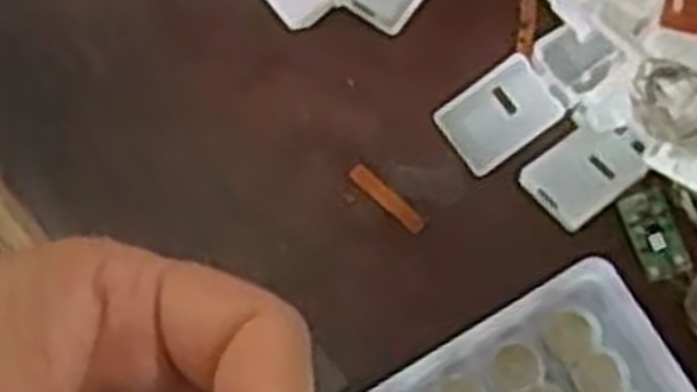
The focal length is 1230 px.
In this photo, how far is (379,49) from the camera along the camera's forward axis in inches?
12.39

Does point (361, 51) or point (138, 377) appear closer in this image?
point (138, 377)

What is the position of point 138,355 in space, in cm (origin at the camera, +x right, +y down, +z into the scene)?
(-4.1, 3.1, 23.9)

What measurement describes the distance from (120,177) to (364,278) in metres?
0.066

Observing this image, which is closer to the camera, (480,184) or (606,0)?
(606,0)

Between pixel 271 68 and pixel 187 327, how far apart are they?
0.095 m

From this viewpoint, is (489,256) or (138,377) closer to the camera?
(138,377)

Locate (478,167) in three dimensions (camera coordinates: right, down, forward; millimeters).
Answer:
(32, -7, 308)

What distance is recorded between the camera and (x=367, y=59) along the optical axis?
31.3 centimetres

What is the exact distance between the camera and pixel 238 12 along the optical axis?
31.1 cm

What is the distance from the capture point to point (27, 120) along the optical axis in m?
0.307

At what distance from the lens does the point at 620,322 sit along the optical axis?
0.970 feet

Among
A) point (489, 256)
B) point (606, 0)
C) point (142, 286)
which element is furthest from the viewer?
point (489, 256)

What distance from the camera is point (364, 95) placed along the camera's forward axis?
312mm

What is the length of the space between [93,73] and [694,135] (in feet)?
0.483

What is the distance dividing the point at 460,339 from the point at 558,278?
28 millimetres

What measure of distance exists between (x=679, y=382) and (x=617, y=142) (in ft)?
0.195

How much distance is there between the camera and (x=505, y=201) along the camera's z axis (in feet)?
1.006

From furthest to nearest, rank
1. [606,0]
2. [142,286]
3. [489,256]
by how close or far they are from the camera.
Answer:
[489,256]
[606,0]
[142,286]

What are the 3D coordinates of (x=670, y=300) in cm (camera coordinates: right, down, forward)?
(7.7, 2.5, 30.1)

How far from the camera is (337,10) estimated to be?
31.1 cm

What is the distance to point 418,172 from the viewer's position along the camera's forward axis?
1.015ft
